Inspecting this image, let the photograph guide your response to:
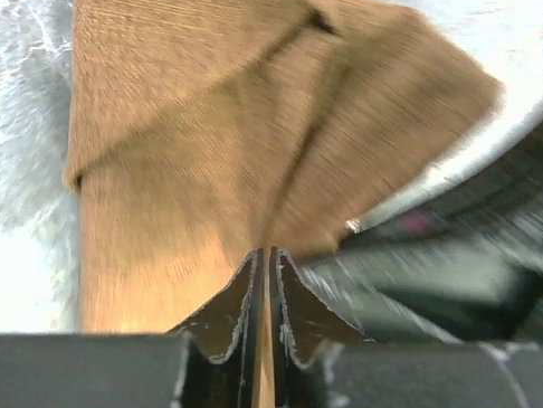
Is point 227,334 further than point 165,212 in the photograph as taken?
No

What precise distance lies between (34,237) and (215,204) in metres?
0.07

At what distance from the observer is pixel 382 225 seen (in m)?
0.14

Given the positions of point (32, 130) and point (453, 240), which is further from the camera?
point (32, 130)

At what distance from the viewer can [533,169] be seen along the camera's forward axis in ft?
0.35

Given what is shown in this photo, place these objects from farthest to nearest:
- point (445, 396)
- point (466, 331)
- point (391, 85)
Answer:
1. point (391, 85)
2. point (466, 331)
3. point (445, 396)

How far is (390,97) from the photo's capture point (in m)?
0.15

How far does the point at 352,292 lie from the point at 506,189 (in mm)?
58

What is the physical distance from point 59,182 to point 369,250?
0.346 feet

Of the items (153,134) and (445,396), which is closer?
(445,396)

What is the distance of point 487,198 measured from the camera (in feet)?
0.38

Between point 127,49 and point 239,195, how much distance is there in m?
0.07

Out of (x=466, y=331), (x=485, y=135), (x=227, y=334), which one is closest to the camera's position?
(x=227, y=334)

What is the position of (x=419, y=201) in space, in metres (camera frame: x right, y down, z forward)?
(0.047, -0.001, 0.140)

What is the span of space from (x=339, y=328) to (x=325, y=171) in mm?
86

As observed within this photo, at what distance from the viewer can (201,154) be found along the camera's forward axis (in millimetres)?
161

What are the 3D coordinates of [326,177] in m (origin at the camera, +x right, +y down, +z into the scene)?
(0.020, -0.010, 0.163)

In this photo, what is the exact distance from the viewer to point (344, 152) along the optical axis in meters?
0.16

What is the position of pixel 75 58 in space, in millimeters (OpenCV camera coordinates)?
(-60, -45, 134)

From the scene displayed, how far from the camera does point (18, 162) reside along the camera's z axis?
0.14 m

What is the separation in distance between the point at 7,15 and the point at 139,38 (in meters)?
0.04

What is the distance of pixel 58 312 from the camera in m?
0.17

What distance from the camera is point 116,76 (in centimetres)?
13.9
